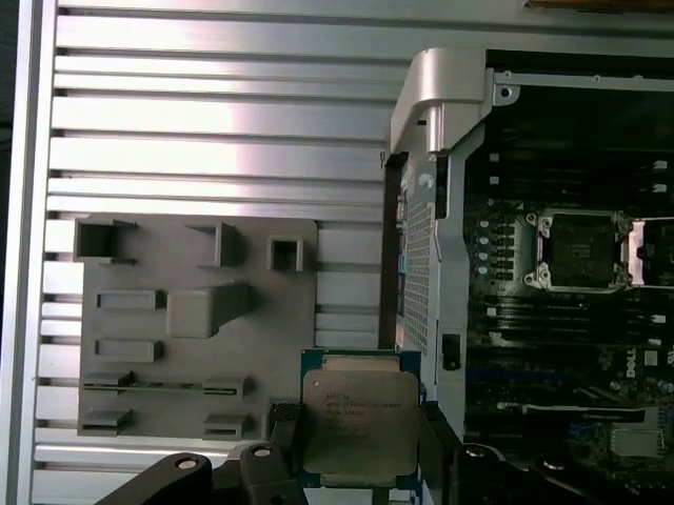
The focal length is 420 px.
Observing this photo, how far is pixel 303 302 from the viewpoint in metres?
0.390

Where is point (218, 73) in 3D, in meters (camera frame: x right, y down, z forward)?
(-0.113, -0.178, 0.402)

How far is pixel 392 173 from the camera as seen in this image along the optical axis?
0.381 m

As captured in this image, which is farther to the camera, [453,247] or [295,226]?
[295,226]

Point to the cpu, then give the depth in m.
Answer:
(358,426), 0.151 m

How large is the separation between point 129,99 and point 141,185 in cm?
8.5

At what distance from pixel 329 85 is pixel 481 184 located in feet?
0.565

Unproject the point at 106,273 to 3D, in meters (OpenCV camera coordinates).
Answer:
(-0.214, 0.015, 0.390)

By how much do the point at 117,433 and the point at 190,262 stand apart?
6.44 inches

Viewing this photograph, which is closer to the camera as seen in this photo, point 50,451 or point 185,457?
point 185,457

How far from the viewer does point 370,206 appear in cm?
39.9

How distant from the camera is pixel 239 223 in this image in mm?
393

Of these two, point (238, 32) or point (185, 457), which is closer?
point (185, 457)

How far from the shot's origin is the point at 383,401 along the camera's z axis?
0.152 m

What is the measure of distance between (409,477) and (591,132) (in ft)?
0.976

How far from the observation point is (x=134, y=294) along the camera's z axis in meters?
0.378

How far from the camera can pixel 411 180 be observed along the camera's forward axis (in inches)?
13.05

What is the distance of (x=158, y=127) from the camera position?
1.314 ft
